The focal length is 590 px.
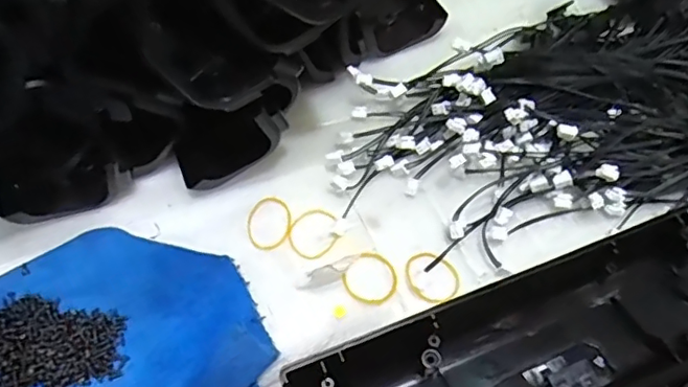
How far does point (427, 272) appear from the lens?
1.050 feet

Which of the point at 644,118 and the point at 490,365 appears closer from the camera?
the point at 490,365

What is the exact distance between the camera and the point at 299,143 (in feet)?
1.23

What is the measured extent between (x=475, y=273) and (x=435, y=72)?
0.438ft

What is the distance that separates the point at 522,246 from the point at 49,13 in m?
0.26

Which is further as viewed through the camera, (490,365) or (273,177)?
(273,177)

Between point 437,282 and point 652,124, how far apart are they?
0.559 feet

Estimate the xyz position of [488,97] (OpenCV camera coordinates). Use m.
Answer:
(0.088, -0.058, 0.358)

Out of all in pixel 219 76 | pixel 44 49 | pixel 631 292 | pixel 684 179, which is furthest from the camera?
pixel 684 179

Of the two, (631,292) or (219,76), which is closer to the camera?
(219,76)

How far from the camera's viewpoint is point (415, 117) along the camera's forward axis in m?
0.37

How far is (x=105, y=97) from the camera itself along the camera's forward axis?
30.0 centimetres

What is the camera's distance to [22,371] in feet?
0.93

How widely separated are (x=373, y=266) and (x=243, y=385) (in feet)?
0.31

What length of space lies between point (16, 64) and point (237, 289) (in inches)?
5.80

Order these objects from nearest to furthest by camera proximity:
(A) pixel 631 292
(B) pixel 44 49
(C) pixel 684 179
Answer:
1. (B) pixel 44 49
2. (A) pixel 631 292
3. (C) pixel 684 179

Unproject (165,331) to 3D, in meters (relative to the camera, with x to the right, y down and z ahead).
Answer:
(-0.089, 0.069, 0.295)

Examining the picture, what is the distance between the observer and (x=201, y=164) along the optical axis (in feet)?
1.07

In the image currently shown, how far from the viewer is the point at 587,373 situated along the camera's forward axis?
0.29 m

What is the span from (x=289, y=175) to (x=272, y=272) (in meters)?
0.07

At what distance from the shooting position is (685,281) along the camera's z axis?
12.58 inches

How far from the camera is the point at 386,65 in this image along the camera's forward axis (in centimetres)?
40.6

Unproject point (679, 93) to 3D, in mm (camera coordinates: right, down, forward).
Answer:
(212, -63, 374)
